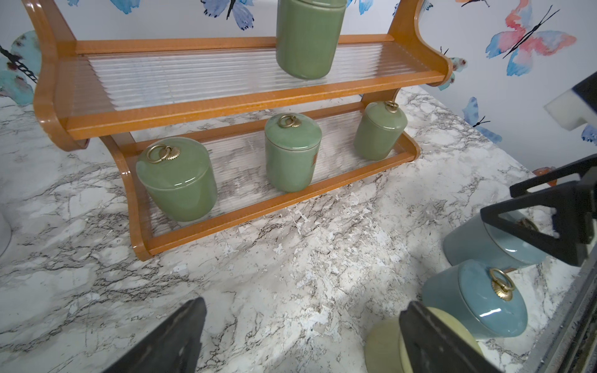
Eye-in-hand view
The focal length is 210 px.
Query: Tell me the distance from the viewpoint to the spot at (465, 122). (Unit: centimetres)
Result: 58.7 centimetres
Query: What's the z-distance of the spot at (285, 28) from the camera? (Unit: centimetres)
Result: 22.8 centimetres
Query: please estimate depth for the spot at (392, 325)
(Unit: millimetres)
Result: 208 millimetres
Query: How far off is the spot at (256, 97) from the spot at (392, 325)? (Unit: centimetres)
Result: 26.1 centimetres
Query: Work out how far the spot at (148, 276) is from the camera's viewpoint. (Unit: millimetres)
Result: 256 millimetres
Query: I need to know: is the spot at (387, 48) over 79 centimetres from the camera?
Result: no
